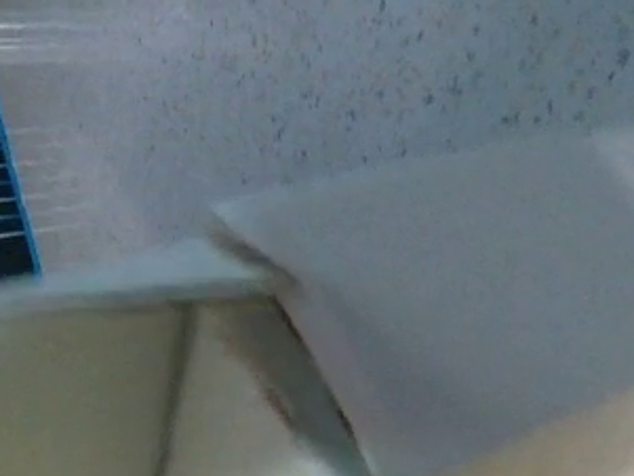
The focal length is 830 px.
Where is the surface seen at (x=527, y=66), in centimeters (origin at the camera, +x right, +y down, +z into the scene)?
(5.2, -4.2, 21.1)

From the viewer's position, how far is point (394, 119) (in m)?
0.261

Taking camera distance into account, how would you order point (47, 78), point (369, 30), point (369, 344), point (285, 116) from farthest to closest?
point (47, 78)
point (285, 116)
point (369, 30)
point (369, 344)

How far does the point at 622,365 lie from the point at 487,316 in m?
0.013

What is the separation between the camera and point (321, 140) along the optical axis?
30.0 cm

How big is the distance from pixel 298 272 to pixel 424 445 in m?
0.018

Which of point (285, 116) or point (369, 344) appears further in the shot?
point (285, 116)

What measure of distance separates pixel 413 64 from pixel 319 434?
0.202 meters

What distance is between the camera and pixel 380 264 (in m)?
0.072

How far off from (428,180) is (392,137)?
0.596ft

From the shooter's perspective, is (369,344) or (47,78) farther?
(47,78)

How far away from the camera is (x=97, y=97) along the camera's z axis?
51.8cm

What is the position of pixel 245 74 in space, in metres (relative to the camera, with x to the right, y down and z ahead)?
(-0.029, -0.065, 0.343)

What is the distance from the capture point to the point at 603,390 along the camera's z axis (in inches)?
2.77

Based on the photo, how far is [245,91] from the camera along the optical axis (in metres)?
0.345

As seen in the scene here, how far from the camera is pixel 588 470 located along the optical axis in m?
0.082

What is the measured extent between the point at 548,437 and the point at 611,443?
0.014 m

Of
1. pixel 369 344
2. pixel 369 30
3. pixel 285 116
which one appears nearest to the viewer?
pixel 369 344

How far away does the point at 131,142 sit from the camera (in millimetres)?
476

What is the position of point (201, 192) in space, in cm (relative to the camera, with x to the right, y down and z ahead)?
(-5.5, -2.1, 39.9)

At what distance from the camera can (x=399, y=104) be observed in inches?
10.16

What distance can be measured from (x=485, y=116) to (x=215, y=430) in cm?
17.3
